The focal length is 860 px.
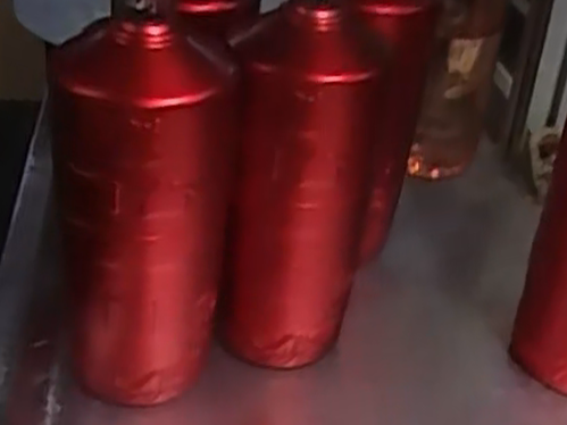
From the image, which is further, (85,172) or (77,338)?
(77,338)

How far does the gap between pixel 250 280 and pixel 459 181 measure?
0.314m

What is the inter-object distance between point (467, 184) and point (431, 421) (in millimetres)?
283

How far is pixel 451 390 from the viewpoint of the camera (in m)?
0.479

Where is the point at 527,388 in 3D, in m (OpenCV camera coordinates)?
(0.138, 0.099, 0.491)

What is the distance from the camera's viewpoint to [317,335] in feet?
1.557

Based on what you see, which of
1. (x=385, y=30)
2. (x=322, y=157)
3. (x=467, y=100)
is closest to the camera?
(x=322, y=157)

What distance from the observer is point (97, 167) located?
35.7 cm

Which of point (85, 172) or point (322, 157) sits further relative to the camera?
point (322, 157)

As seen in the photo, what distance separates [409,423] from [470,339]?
3.61 inches

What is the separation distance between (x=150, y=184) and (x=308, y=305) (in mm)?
130

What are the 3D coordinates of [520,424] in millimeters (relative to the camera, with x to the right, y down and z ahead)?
(126, 112, 461)

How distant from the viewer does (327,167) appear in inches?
16.22

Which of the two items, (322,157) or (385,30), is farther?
(385,30)

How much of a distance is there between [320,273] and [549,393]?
6.14 inches

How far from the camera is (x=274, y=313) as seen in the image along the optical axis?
1.471 ft

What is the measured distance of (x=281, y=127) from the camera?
382mm

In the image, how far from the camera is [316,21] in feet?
1.317

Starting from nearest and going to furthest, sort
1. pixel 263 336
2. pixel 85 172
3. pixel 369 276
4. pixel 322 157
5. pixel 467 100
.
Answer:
pixel 85 172, pixel 322 157, pixel 263 336, pixel 369 276, pixel 467 100

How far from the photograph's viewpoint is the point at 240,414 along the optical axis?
1.478ft

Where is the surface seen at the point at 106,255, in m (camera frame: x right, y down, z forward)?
(-0.080, 0.019, 0.385)

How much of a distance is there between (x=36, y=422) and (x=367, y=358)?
0.187 meters

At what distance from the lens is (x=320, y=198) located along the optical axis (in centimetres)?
41.8
